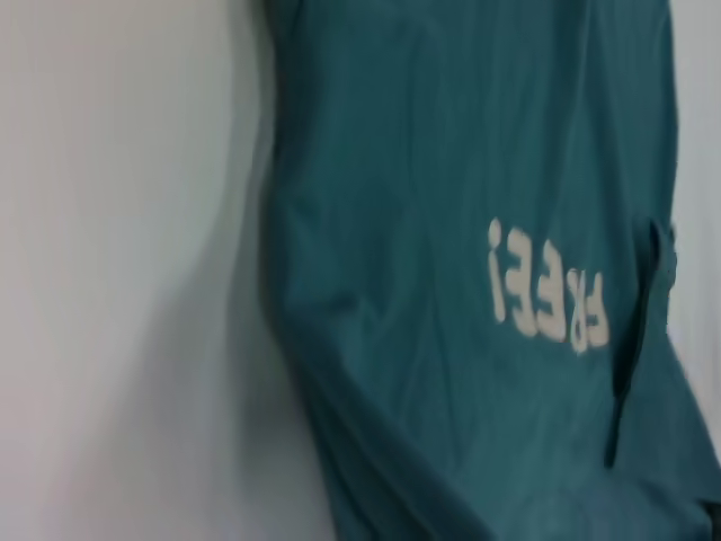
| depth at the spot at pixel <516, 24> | 35.7 centimetres |
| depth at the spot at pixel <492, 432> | 31.6 centimetres |
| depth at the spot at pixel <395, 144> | 25.0 centimetres |
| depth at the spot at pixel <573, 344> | 39.8 centimetres |
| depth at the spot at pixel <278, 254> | 20.2 centimetres |
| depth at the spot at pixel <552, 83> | 38.8 centimetres |
